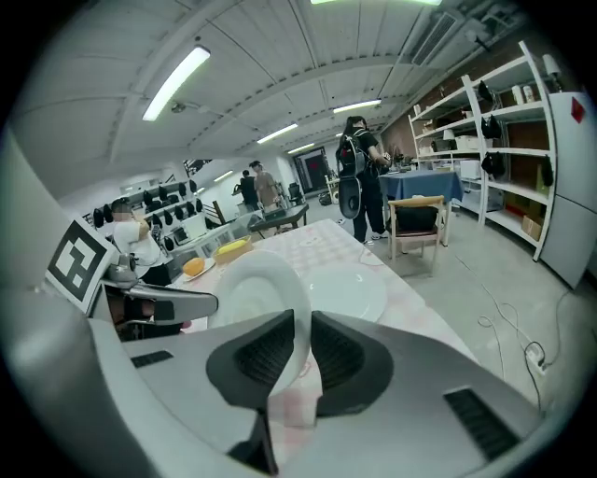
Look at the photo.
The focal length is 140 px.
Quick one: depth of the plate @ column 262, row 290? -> 0.14 meters
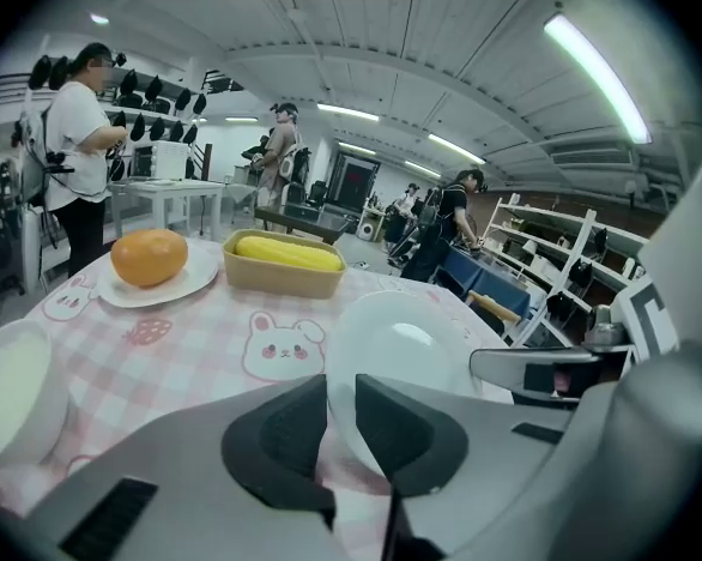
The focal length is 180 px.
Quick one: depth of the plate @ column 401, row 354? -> 0.14 meters
